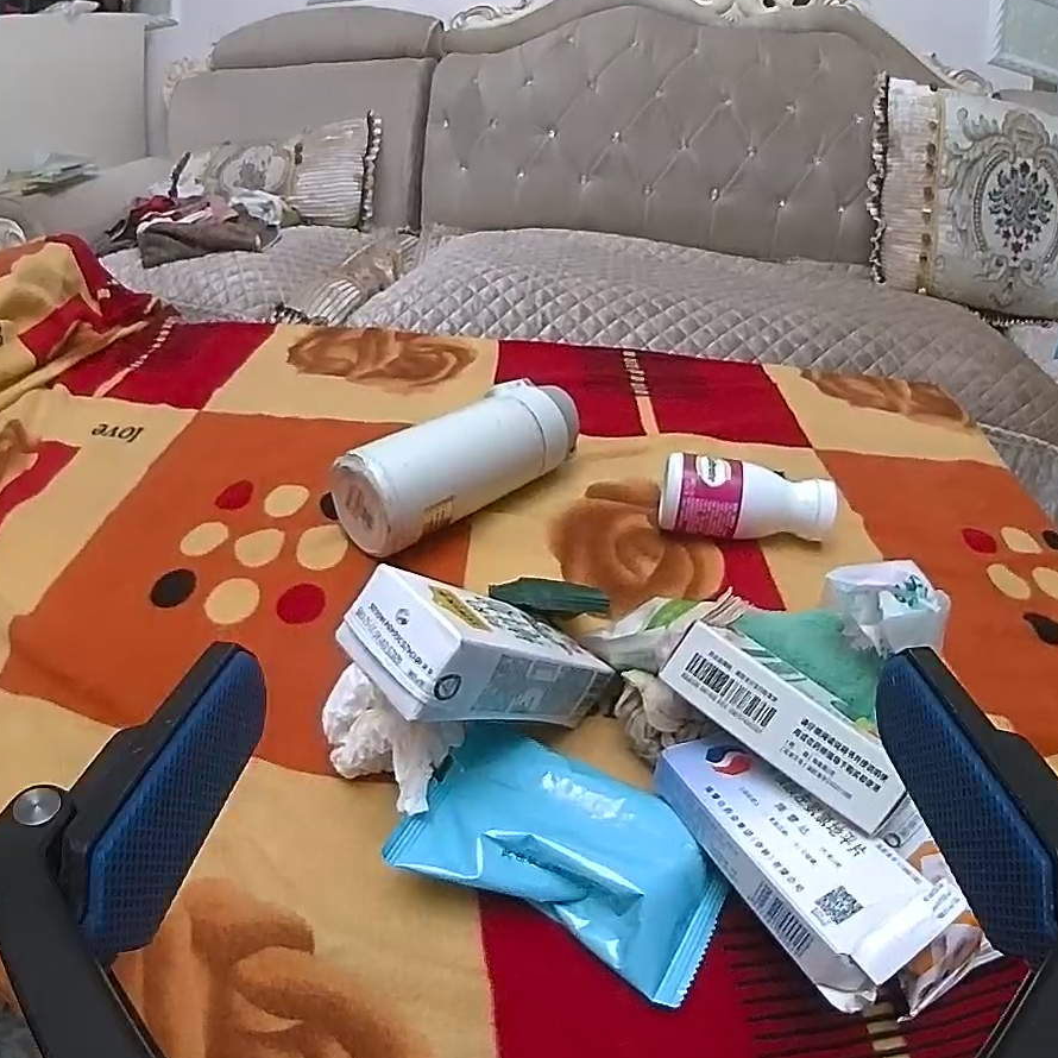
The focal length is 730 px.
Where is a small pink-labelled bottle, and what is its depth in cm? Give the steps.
Location: (737, 499)
Edge pixels: (743, 540), (752, 464)
Apparent span = sqrt((752 - 743)^2 + (540 - 464)^2) = 77 px
Actual span: about 4.8 cm
Depth = focal length * actual span / apparent span = 730 * 4.8 / 77 = 45.5 cm
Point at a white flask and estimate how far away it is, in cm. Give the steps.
Location: (452, 470)
Edge pixels: (433, 418), (479, 509)
Apparent span = sqrt((479 - 433)^2 + (509 - 418)^2) = 102 px
Actual span: about 6.2 cm
Depth = focal length * actual span / apparent span = 730 * 6.2 / 102 = 44.4 cm
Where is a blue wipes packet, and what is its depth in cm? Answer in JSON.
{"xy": [559, 850], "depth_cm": 23.0}
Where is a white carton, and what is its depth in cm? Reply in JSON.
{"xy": [470, 660], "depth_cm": 23.2}
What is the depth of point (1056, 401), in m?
1.19
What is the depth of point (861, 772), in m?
0.22
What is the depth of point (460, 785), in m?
0.26
